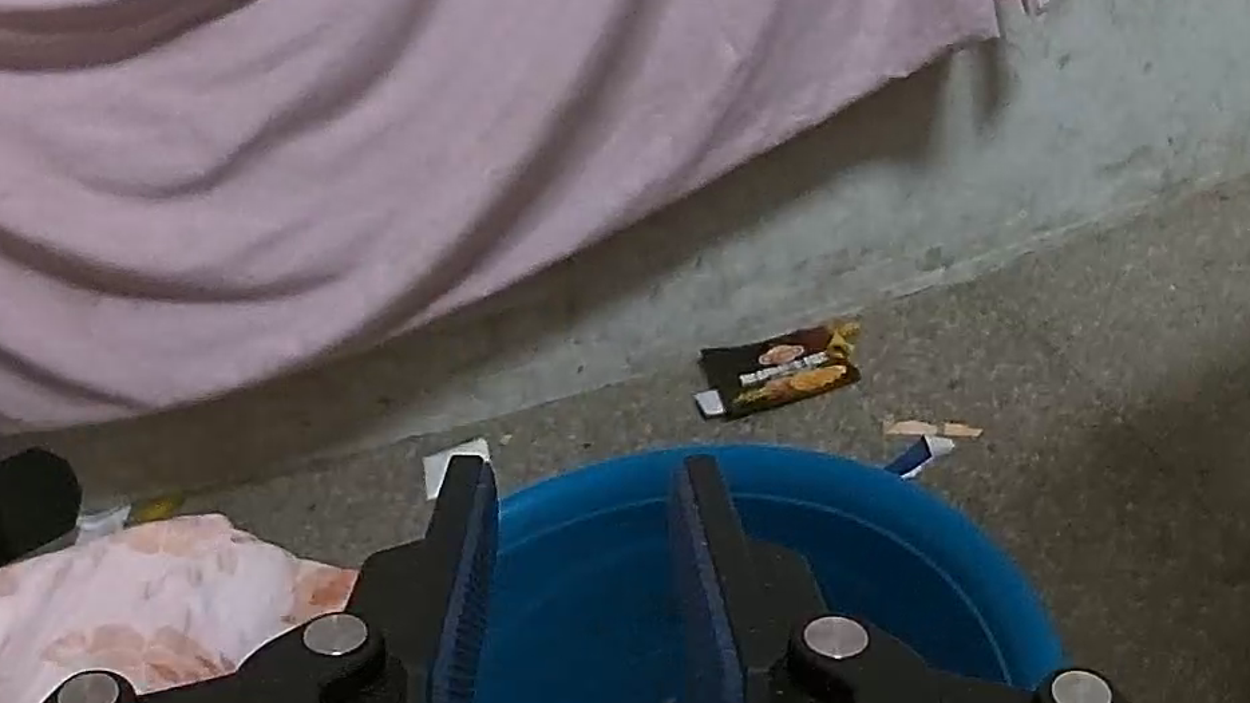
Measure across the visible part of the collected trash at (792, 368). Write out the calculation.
Physical span: about 20.2 cm
Edge pixels: (710, 386), (851, 356)
Apparent span = sqrt((851 - 710)^2 + (386 - 356)^2) = 144 px
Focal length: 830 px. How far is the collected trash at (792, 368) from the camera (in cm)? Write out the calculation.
Depth = focal length * physical span / apparent span = 830 * 20.2 / 144 = 116.4 cm
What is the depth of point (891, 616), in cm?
25.7
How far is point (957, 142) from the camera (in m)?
1.069
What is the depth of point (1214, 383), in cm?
78.3
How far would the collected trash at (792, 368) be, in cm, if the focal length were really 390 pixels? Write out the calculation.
Depth = focal length * physical span / apparent span = 390 * 20.2 / 144 = 54.7 cm
